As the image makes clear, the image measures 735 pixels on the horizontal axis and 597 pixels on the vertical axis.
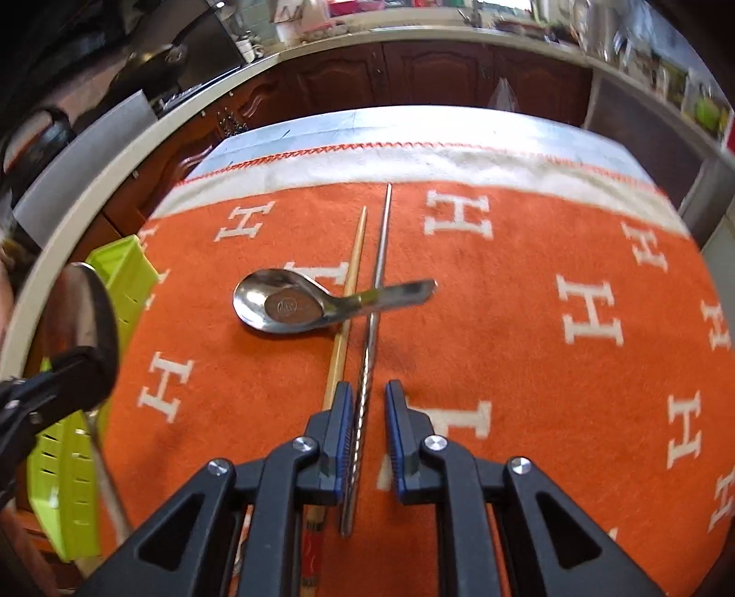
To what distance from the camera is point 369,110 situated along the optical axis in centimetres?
31.7

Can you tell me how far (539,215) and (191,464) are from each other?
0.926ft

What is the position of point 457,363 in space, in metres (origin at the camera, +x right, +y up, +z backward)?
(0.043, -0.023, -0.130)

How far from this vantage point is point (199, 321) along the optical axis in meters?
0.170

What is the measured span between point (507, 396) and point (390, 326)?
0.229 ft

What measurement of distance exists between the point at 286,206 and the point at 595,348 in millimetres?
243

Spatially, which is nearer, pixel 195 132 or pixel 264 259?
pixel 264 259

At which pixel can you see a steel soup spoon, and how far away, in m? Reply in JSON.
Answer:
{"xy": [280, 305], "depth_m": 0.158}

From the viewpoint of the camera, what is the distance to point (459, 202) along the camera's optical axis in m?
0.184

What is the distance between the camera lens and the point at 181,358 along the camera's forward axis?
0.519 ft

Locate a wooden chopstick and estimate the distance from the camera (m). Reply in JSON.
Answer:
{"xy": [356, 252], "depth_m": 0.174}

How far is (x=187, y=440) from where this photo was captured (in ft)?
0.423

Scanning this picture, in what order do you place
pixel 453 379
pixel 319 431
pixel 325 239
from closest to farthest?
pixel 319 431, pixel 453 379, pixel 325 239

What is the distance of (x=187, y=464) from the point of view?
0.121 meters

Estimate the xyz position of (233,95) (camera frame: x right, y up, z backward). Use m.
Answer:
(-0.349, 0.571, -0.493)

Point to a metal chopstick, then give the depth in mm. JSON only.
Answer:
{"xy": [379, 257], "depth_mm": 167}

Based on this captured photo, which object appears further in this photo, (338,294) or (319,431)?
(338,294)

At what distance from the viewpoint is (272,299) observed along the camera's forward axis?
0.526ft

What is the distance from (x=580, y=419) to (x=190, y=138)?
0.715 meters

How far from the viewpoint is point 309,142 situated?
282 millimetres
